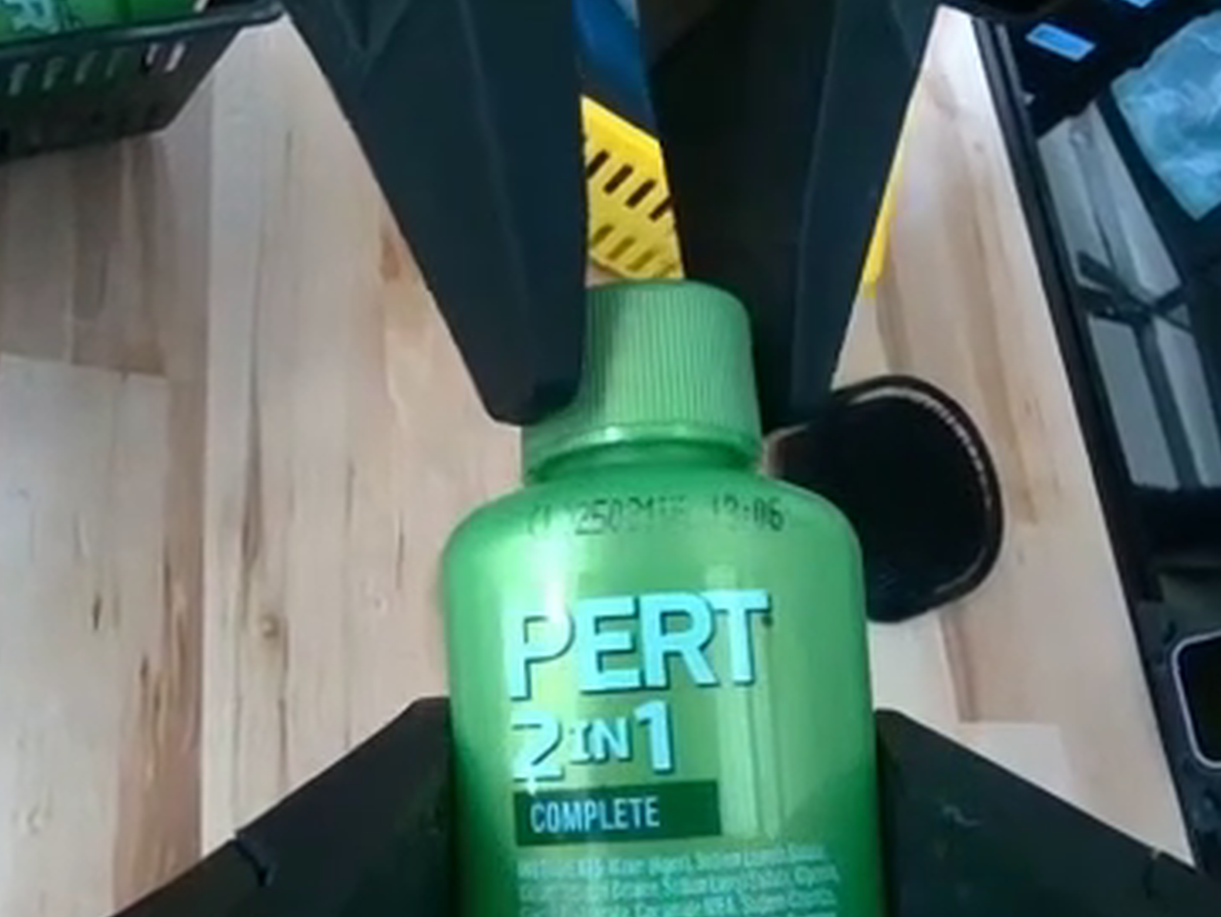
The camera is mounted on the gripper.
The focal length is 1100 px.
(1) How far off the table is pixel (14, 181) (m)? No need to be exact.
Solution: Approximately 0.00 metres.
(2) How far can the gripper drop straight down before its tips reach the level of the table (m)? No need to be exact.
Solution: Approximately 0.14 metres.
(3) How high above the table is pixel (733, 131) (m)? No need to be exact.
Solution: Approximately 0.16 metres.
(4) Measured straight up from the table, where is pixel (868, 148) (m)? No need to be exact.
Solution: Approximately 0.17 metres.
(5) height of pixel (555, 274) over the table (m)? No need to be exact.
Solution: Approximately 0.17 metres.
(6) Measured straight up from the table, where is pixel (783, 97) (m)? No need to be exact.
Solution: Approximately 0.17 metres.
